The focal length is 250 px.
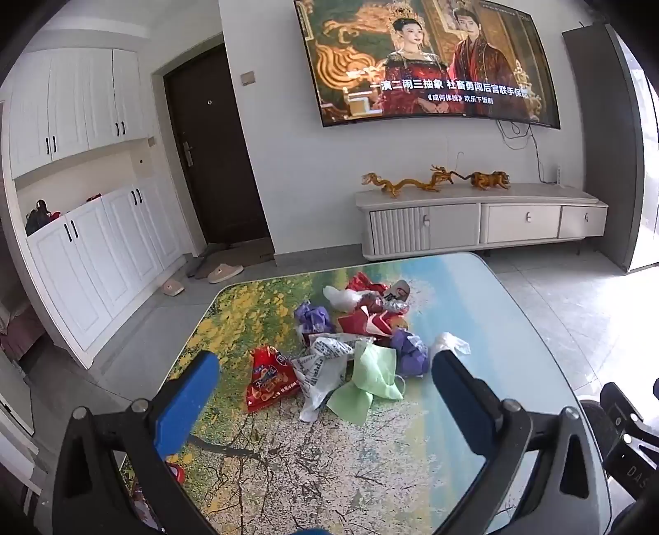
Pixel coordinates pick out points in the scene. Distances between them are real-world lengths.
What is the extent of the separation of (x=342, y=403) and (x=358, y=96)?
133.2 cm

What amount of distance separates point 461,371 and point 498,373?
0.23 m

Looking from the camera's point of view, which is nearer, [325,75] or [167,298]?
[325,75]

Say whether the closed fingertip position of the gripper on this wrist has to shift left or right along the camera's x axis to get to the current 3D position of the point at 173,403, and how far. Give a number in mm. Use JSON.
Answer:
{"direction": "left", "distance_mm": 50}

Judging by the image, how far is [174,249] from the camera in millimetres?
2068

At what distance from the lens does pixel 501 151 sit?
3.683 feet

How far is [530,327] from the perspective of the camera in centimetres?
27.4

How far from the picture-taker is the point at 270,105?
1178 mm

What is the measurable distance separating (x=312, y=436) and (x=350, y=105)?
1351 millimetres

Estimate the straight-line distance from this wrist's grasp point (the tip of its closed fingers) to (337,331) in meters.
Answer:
0.25

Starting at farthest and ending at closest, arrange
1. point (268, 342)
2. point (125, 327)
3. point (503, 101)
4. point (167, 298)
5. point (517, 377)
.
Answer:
point (167, 298) → point (125, 327) → point (503, 101) → point (268, 342) → point (517, 377)

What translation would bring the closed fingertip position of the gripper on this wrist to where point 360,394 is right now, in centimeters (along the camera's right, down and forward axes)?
(3.6, 8.7, 11.2)

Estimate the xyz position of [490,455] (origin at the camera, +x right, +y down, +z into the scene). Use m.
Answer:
(0.049, 0.053, 0.049)

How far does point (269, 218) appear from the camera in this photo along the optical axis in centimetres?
156.3

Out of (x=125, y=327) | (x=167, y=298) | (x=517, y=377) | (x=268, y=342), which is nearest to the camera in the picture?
(x=517, y=377)

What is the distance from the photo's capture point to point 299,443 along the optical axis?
0.742 feet

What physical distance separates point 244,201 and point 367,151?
1288 millimetres

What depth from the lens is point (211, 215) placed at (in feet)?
7.29

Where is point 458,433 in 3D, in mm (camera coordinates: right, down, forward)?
(133, 158, 193)

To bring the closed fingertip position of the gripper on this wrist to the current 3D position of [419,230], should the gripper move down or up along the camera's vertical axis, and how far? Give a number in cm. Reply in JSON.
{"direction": "up", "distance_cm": 26.5}

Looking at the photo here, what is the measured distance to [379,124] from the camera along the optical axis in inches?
45.54

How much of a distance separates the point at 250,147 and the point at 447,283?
1.38 metres

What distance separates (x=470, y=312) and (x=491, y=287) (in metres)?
0.09

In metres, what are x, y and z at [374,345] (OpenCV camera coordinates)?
(0.056, 0.079, 0.284)

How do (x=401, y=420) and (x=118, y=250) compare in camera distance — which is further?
(x=118, y=250)

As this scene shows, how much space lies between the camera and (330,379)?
26.6 centimetres

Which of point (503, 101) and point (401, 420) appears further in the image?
point (503, 101)
